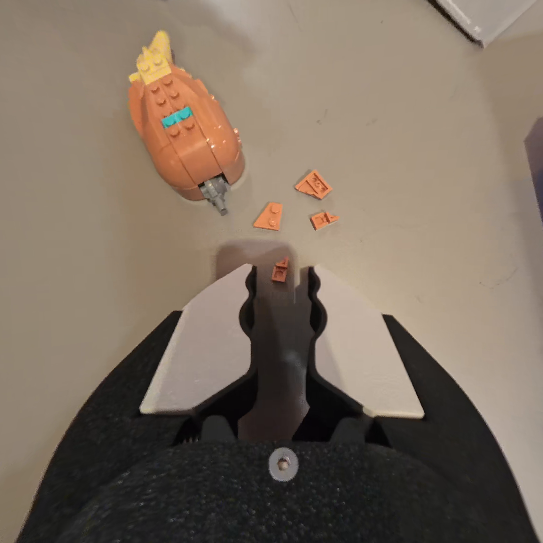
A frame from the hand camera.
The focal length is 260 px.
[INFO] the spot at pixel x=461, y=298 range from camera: 144 mm
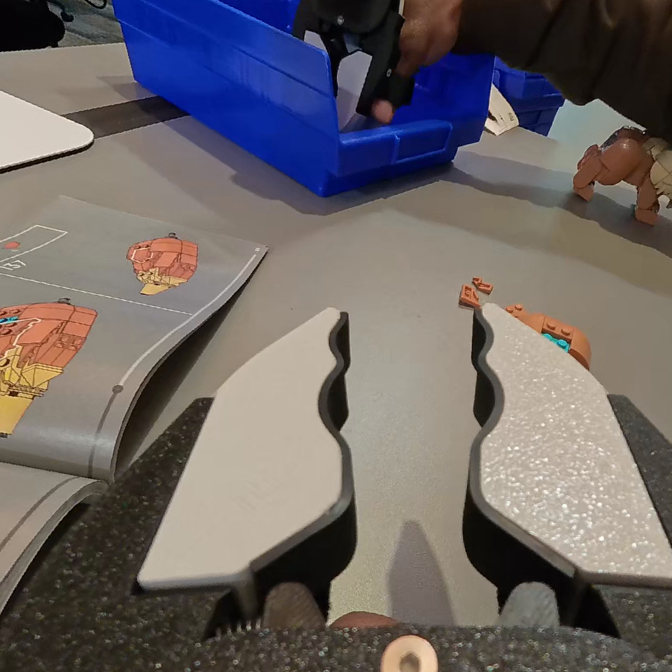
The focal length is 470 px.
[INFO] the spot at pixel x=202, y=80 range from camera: 417 mm
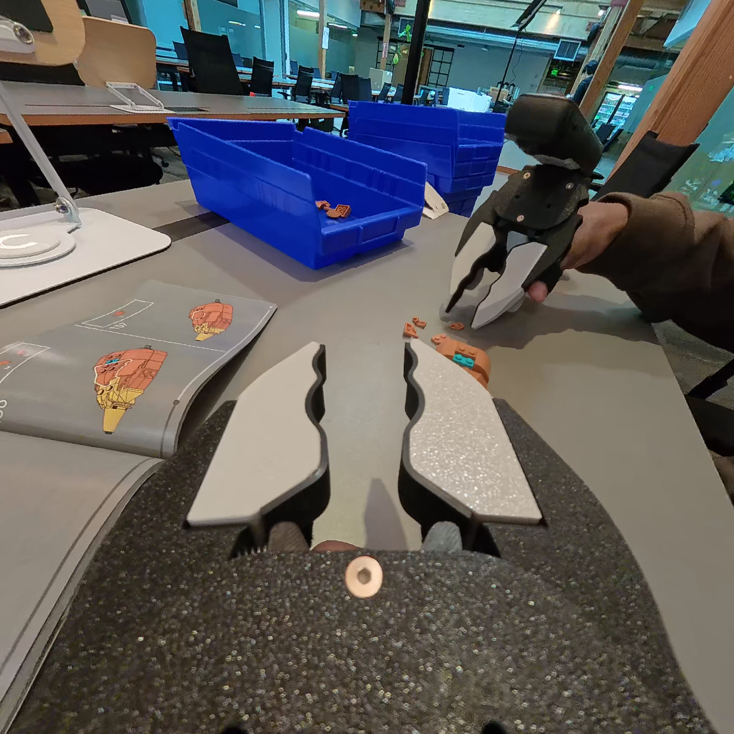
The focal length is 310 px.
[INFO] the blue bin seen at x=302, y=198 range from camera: 313 mm
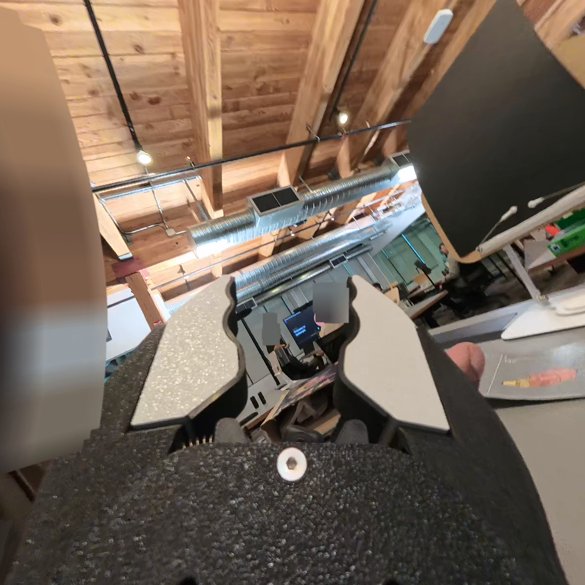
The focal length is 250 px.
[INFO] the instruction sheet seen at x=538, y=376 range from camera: 304 mm
